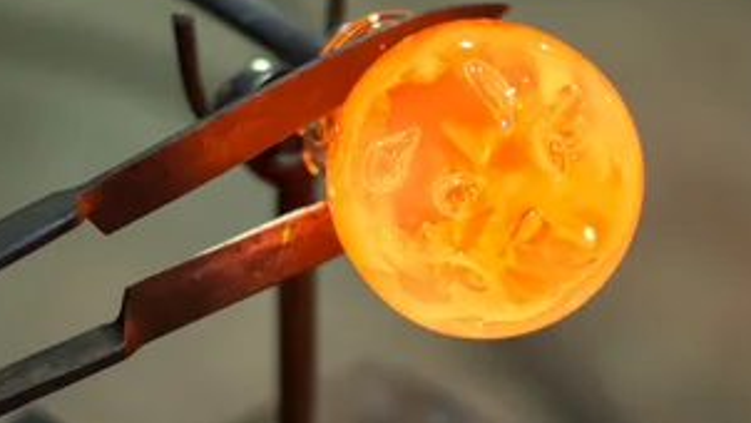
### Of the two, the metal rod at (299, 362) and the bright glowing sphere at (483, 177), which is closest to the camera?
Should be the bright glowing sphere.

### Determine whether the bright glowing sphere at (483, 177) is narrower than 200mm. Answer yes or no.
Yes.

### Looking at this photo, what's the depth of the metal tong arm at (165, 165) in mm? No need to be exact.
I'd estimate 674mm.

